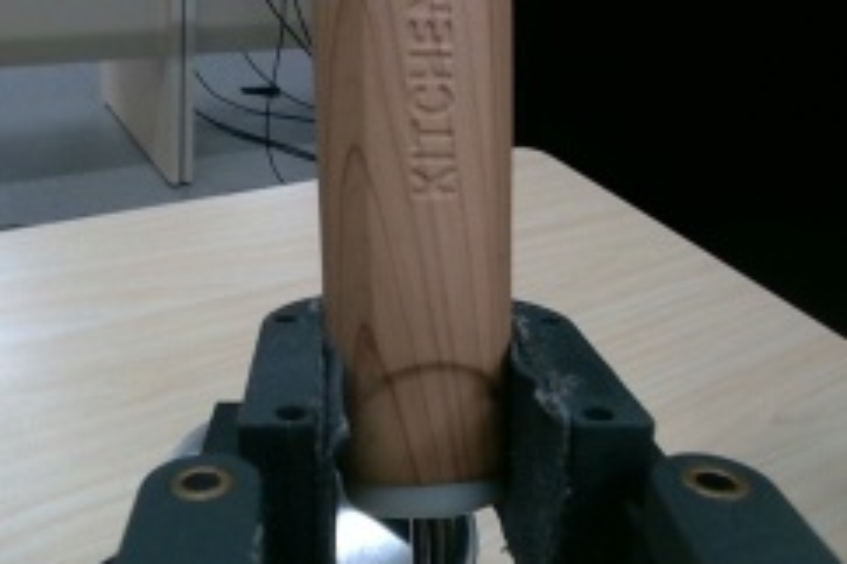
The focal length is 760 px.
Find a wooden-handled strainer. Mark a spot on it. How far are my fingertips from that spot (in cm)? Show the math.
Where the fingertips would meet: pixel (415, 359), depth ≈ 11.4 cm
Wooden-handled strainer: pixel (414, 204), depth ≈ 9.2 cm
Ahead = object depth − fingertip depth = 9.2 − 11.4 = -2.2 cm
Right of the fingertips ≈ -0.2 cm
Down from the fingertips ≈ -2.0 cm
Total distance = √(ahead² + right² + down²) = √((-2.2)² + (-0.2)² + (-2.0)²) = 3.0 cm
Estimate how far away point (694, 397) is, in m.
0.466
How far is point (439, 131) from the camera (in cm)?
9.2
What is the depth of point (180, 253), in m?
0.499
